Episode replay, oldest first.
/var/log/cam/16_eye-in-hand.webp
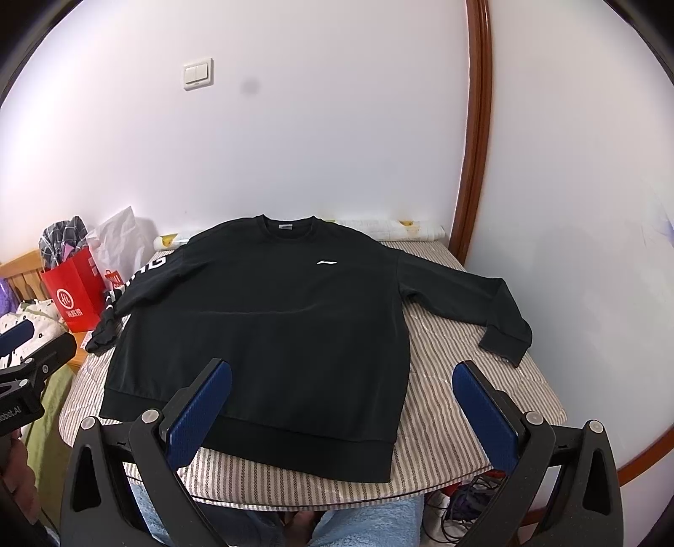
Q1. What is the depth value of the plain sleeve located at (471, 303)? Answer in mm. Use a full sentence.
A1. The plain sleeve located at (471, 303) is at a depth of 498mm.

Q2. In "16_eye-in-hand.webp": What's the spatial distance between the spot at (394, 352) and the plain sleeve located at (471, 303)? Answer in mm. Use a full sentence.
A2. The plain sleeve located at (471, 303) lies at a distance from the spot at (394, 352) of about 246mm.

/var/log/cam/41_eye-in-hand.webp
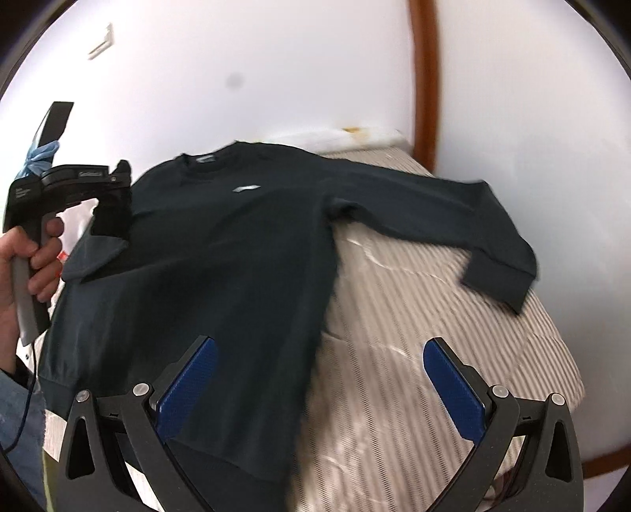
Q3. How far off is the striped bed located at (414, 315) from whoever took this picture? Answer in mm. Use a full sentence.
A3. The striped bed located at (414, 315) has a depth from the camera of 230mm.

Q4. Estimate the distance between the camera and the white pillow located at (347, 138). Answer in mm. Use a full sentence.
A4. Looking through the camera, the white pillow located at (347, 138) is about 492mm away.

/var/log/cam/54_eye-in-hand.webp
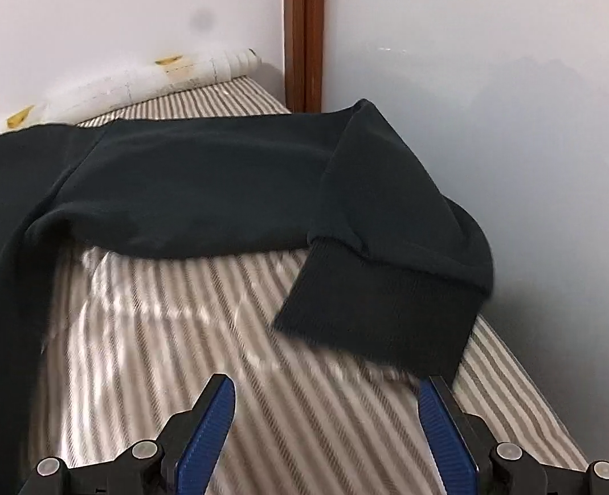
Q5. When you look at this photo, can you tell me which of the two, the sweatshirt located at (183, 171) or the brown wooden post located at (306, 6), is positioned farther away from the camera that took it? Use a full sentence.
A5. Ranking the sweatshirt located at (183, 171) and the brown wooden post located at (306, 6) by depth, the farther comes out as the brown wooden post.

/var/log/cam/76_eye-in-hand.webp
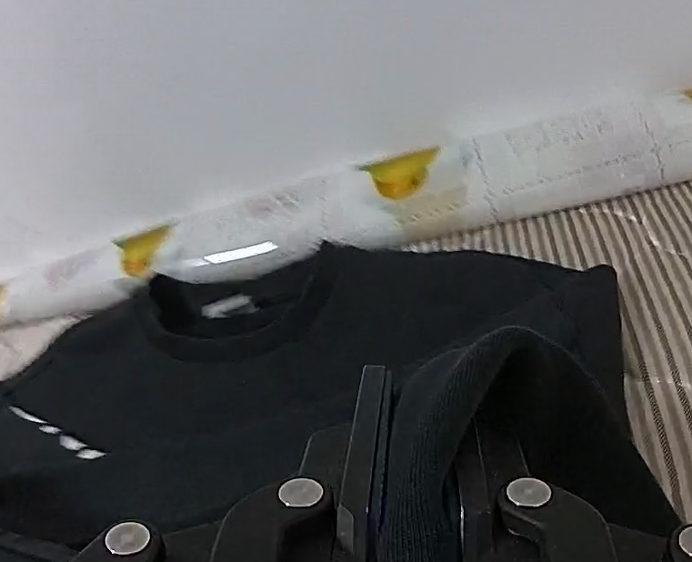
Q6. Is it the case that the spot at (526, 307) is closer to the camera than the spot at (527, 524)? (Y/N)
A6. N

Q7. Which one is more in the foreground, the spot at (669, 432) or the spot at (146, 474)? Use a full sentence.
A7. The nearer to the camera, of the spot at (669, 432) and the spot at (146, 474), is the spot at (669, 432).

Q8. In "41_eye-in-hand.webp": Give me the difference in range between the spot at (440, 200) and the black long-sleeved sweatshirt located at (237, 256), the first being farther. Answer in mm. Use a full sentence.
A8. Along the optical axis, the spot at (440, 200) is offset behind the black long-sleeved sweatshirt located at (237, 256) by 70mm.

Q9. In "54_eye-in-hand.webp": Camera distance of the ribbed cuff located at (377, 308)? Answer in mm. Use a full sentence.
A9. The distance from the camera to the ribbed cuff located at (377, 308) is 163mm.

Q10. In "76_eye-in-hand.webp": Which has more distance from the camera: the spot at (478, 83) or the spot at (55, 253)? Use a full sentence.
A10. For the spot at (55, 253) versus the spot at (478, 83), the deeper object is the spot at (55, 253).

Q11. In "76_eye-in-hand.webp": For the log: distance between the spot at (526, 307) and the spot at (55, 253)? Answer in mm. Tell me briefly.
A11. The spot at (526, 307) and the spot at (55, 253) are 471mm apart.

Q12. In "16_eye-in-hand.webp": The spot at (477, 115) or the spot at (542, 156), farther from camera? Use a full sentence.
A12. Out of the spot at (477, 115) and the spot at (542, 156), the one further from the camera is the spot at (477, 115).

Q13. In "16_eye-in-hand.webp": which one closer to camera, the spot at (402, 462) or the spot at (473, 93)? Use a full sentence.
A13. The nearer to the camera, of the spot at (402, 462) and the spot at (473, 93), is the spot at (402, 462).

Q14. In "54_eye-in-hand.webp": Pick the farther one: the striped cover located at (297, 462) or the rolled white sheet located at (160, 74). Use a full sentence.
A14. Depth comparison of the striped cover located at (297, 462) and the rolled white sheet located at (160, 74): the farther is the rolled white sheet.

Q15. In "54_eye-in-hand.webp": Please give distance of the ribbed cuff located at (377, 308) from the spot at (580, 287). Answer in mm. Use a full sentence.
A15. The ribbed cuff located at (377, 308) and the spot at (580, 287) sit about 181mm from each other.

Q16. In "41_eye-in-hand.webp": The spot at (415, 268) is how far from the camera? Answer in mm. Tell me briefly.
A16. The spot at (415, 268) lies at roughly 267mm from the camera.

